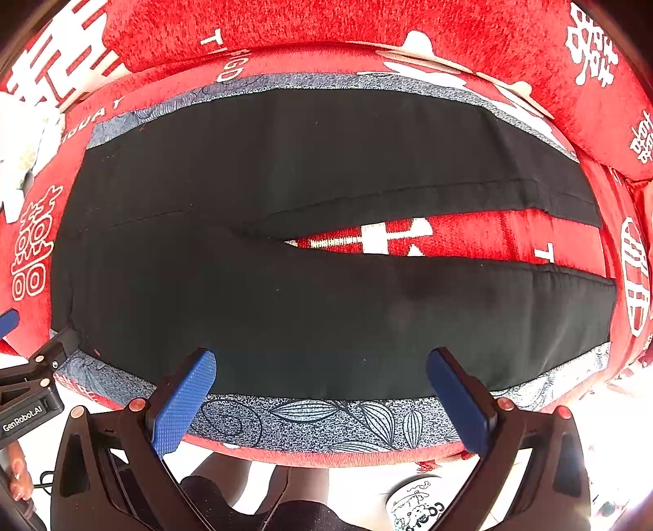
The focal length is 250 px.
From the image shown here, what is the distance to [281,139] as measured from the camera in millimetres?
208

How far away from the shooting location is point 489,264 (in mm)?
195

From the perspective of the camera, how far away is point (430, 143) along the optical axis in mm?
220

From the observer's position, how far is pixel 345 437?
18.6 cm

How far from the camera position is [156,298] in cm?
18.9

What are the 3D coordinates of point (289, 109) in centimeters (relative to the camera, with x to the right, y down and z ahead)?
(-3.6, -17.0, 21.6)

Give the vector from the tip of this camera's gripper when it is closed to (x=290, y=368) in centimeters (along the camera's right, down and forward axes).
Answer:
(-2.8, 3.4, 5.6)

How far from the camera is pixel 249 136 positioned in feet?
0.677

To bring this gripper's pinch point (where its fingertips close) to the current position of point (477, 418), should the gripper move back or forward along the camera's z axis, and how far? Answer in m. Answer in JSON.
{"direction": "back", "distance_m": 0.069}

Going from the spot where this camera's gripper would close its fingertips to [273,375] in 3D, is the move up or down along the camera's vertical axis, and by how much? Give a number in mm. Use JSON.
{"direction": "down", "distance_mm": 41}

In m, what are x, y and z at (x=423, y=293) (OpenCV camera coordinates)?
(0.079, 0.013, 0.191)

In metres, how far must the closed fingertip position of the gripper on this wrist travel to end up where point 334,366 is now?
0.065

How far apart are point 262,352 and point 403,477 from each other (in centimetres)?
86.4

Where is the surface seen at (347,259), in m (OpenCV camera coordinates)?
(0.018, -0.013, 0.198)

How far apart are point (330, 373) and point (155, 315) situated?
161 mm

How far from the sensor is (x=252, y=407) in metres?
0.184

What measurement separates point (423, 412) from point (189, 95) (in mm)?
439

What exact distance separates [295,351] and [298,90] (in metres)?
0.271

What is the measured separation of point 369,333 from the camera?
18.7 cm

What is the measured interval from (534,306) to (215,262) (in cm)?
30.5

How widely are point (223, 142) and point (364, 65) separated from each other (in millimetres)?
216

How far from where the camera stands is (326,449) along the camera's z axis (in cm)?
18.5
